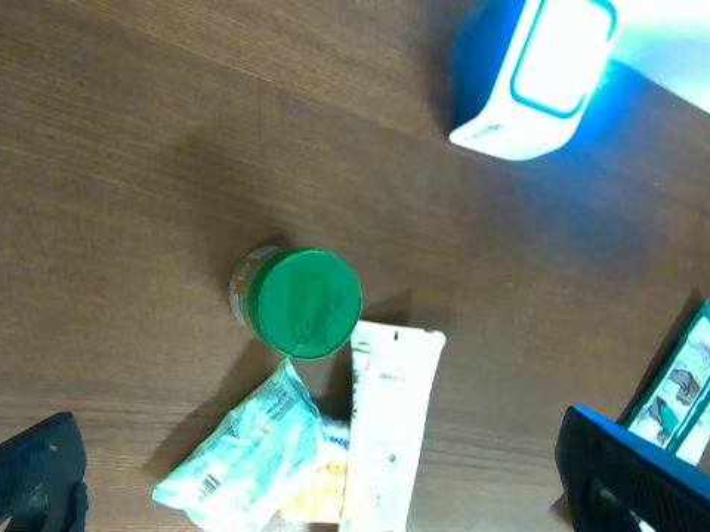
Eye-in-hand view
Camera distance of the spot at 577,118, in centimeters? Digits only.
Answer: 39.1
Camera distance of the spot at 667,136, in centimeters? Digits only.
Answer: 55.4
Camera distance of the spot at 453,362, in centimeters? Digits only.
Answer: 43.9
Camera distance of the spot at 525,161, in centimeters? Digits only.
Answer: 46.7
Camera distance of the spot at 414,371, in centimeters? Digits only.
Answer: 38.1
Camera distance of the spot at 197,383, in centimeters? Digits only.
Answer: 34.0
